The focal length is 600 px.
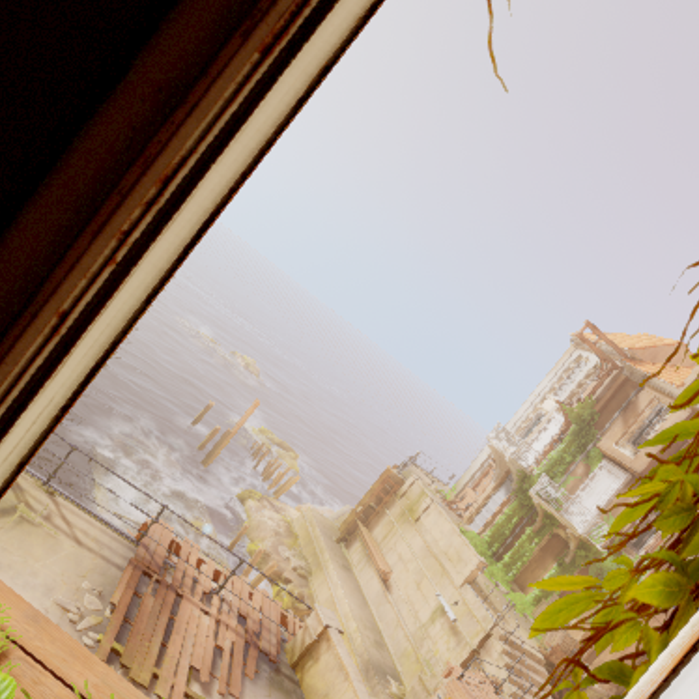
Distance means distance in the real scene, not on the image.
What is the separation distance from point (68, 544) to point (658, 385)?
28517 millimetres

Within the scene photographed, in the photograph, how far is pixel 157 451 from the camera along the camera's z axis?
36.3m

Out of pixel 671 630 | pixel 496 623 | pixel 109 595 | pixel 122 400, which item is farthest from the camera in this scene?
pixel 122 400

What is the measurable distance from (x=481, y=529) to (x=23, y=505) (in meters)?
26.6

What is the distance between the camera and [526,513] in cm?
3192

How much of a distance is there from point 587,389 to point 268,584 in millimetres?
19616

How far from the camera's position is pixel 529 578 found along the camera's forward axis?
1186 inches

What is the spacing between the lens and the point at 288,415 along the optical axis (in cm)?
7345

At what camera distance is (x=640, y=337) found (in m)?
35.8

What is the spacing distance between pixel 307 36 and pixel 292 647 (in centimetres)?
1376

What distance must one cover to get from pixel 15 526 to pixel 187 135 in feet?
38.0

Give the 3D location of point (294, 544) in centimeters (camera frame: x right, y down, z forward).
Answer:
(-314, 1077, 3326)

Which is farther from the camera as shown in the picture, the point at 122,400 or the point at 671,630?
the point at 122,400

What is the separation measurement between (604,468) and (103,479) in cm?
2439

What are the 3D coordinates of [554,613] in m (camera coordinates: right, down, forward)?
(0.54, 0.70, 1.62)

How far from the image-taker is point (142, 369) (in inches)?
1955

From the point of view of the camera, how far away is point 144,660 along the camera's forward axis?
9.57 meters

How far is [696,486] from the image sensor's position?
61.6 inches

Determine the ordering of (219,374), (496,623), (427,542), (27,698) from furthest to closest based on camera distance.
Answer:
(219,374) → (427,542) → (496,623) → (27,698)

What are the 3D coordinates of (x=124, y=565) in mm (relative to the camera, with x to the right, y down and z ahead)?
(-4369, 4150, 11493)

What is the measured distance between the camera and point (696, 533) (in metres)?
1.57

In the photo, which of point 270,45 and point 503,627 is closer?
point 270,45

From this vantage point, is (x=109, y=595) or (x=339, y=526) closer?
(x=109, y=595)
